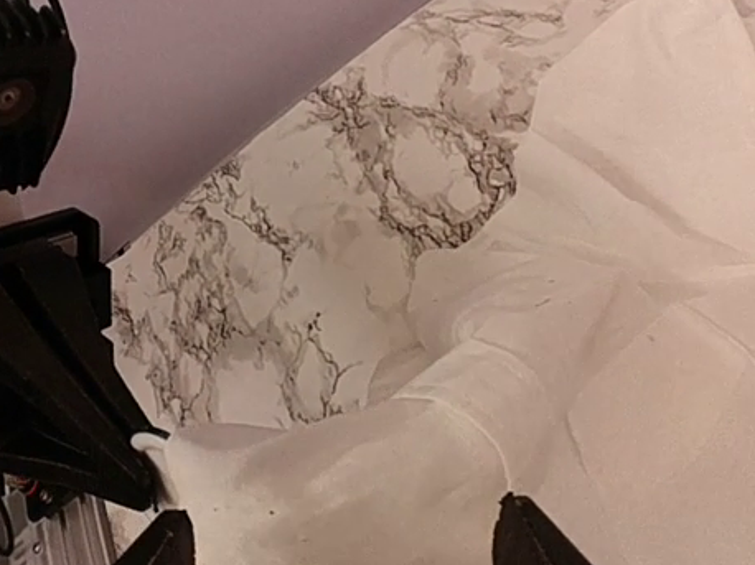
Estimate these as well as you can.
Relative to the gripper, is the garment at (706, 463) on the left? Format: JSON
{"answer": false}
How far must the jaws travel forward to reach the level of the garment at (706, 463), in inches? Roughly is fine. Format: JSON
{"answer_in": 3}
